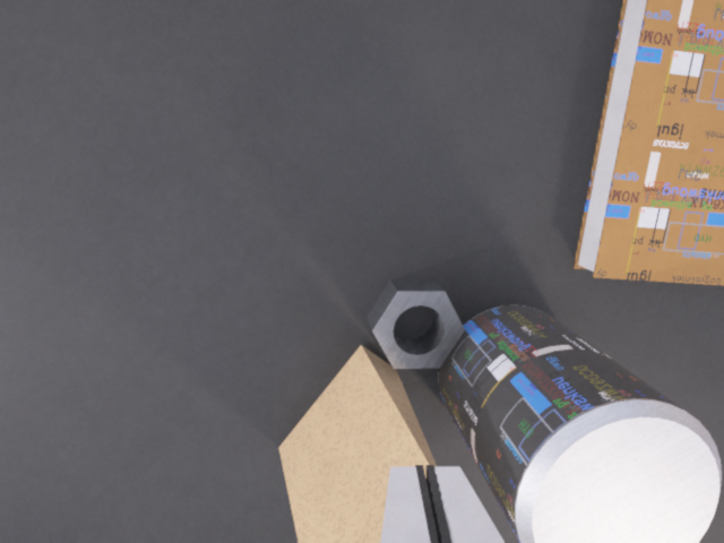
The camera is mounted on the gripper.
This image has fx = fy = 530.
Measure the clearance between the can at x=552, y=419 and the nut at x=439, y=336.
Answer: 0.4 centimetres
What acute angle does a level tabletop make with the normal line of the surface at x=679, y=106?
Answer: 90°
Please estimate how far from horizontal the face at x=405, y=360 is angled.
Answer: 1°
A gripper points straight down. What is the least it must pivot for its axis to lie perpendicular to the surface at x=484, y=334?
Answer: 90°
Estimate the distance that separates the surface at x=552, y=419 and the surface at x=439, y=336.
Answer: 8.6 centimetres
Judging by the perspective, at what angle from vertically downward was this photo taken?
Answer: 16°
